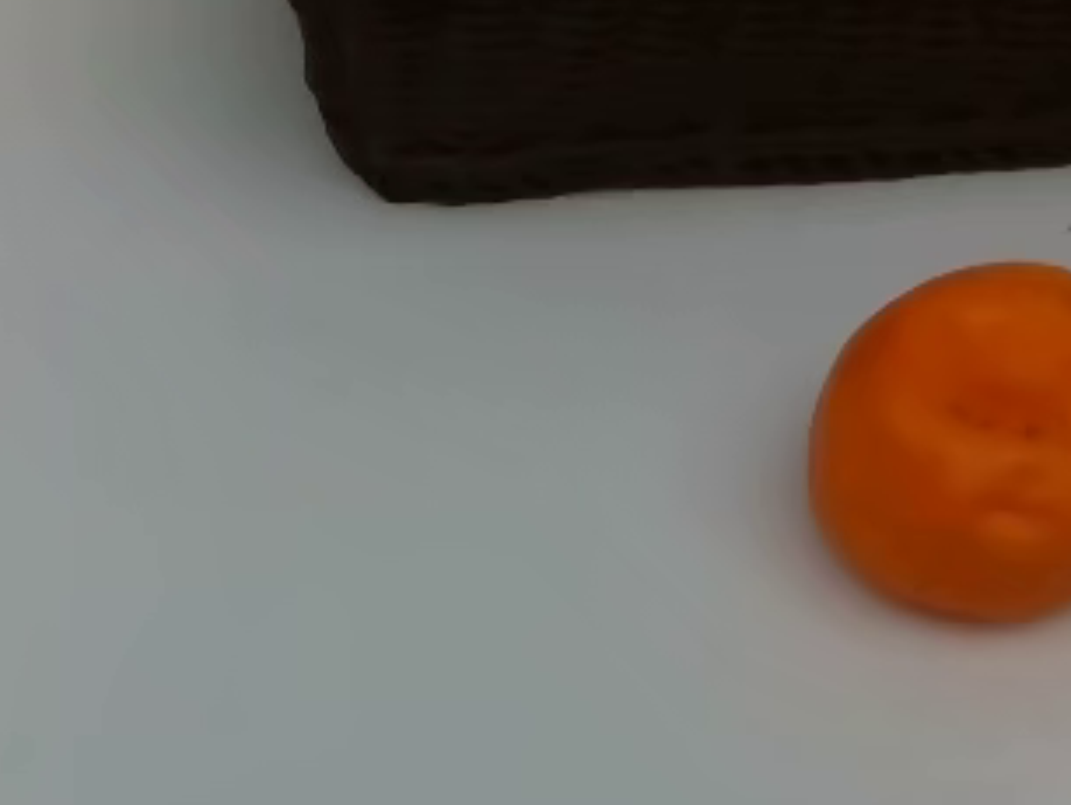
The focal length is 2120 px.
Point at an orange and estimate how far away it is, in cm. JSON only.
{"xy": [1002, 432], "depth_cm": 42.2}
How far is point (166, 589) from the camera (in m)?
0.458
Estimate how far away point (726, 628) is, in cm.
45.2
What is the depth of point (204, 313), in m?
0.503
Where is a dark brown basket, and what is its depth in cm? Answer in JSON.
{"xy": [544, 15], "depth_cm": 46.6}
